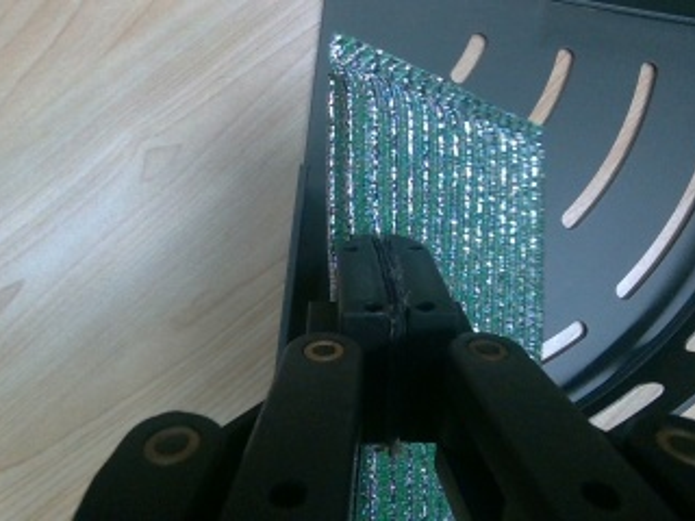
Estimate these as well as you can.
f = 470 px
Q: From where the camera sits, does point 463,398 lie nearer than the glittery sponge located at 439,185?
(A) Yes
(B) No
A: (A)
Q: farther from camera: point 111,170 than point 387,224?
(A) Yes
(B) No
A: (A)
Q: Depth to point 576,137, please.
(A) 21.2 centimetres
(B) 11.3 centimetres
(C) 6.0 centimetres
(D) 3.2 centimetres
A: (A)
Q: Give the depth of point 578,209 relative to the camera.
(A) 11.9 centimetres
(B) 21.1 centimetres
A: (B)
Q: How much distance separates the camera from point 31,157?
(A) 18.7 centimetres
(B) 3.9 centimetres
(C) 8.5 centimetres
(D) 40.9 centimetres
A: (A)
